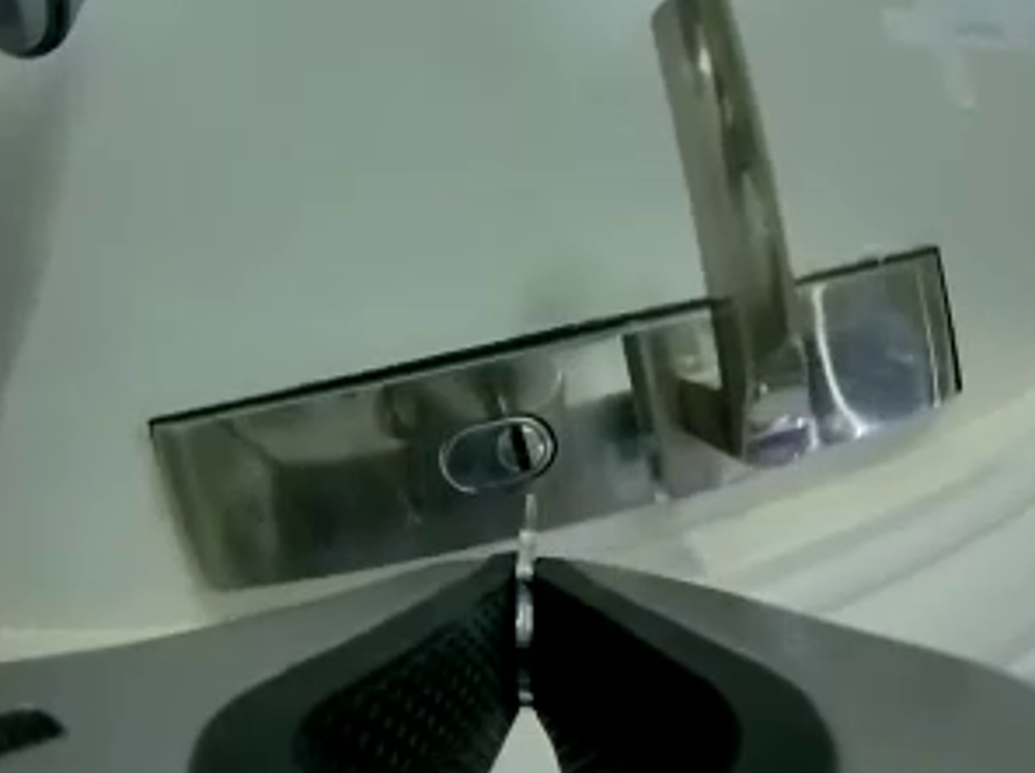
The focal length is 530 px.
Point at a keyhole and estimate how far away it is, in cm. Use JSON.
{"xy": [514, 450], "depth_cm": 18.3}
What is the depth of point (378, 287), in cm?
19.0
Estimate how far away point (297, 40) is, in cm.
18.9
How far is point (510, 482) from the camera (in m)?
0.183
